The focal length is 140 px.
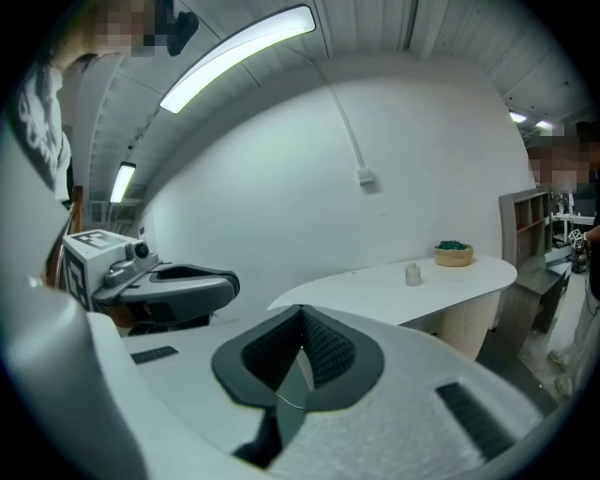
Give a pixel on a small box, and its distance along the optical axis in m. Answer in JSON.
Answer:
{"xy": [366, 176], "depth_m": 0.796}

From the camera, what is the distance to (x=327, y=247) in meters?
0.947

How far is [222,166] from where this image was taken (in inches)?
45.98

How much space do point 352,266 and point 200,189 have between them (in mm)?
1626

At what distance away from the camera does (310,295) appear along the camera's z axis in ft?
2.303

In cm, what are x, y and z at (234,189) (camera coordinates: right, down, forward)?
(-57.4, -40.1, 113.8)

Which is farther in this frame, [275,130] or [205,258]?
[205,258]

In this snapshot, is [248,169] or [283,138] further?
[248,169]

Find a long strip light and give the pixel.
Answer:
(239, 52)

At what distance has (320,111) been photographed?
86.6cm

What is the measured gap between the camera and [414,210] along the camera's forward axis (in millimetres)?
759

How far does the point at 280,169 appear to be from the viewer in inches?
39.33

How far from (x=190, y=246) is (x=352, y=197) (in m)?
1.736

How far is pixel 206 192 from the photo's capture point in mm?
1252

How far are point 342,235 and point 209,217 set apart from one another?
49.00 inches

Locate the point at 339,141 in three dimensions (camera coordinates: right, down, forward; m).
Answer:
(0.271, -0.656, 0.855)

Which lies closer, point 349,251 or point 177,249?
point 349,251

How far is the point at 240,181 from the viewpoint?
1114mm

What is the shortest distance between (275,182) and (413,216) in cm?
99.5
